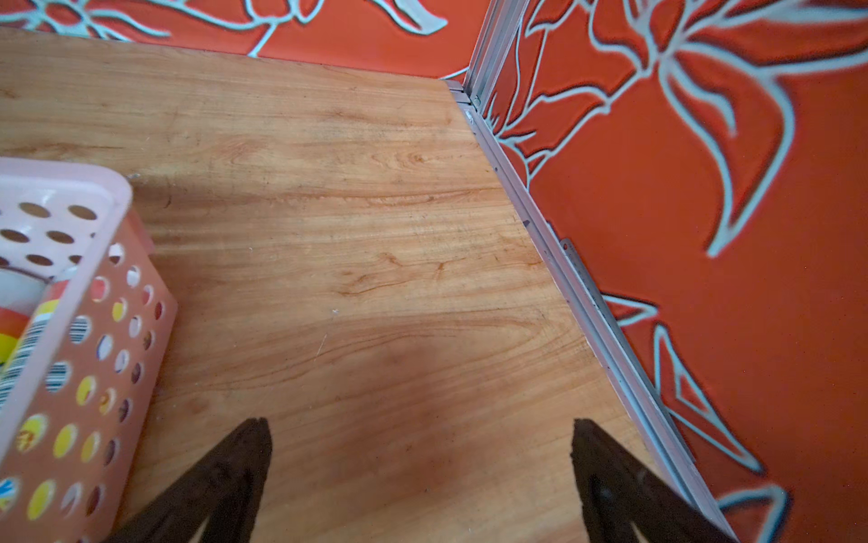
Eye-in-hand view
My fingers need to get to the pink basket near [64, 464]. Left or right, up or down, forward or back, by how much each? Roughly is fine.
0.12 metres left, 0.01 metres down and 0.00 metres back
